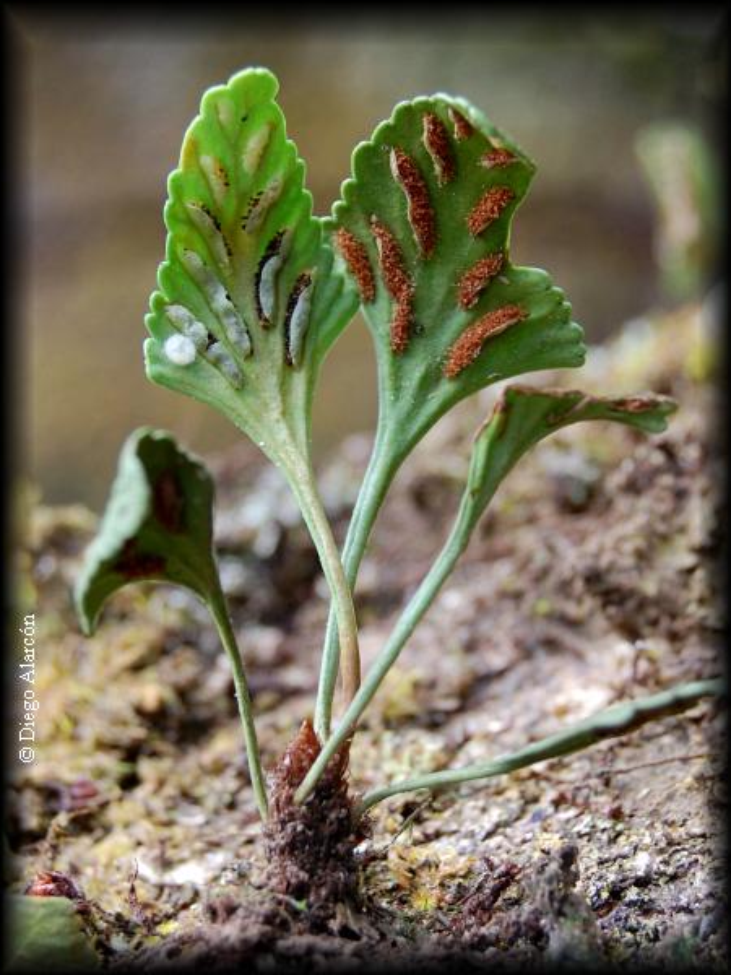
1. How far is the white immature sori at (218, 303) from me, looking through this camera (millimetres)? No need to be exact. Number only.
91
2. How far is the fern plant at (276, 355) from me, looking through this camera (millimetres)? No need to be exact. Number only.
92
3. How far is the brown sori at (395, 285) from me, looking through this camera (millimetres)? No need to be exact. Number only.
92
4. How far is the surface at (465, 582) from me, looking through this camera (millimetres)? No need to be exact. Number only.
137
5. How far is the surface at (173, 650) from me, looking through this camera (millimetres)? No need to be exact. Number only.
135
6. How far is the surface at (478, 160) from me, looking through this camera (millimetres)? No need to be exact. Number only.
88
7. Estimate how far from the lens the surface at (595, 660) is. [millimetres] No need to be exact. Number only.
122
